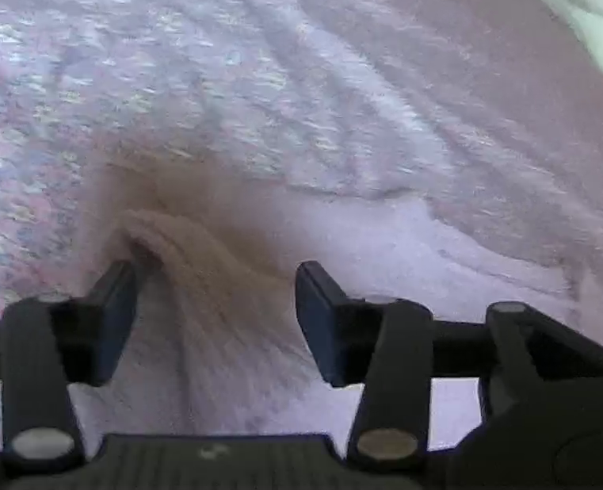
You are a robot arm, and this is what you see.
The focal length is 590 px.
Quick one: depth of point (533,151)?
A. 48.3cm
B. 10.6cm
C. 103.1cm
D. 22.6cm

A

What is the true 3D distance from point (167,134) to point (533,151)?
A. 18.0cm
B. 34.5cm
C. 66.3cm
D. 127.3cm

B

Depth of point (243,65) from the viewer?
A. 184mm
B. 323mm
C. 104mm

B

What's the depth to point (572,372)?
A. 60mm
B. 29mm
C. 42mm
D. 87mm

D

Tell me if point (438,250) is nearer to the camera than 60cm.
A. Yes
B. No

A

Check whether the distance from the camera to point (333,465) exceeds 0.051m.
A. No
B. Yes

B

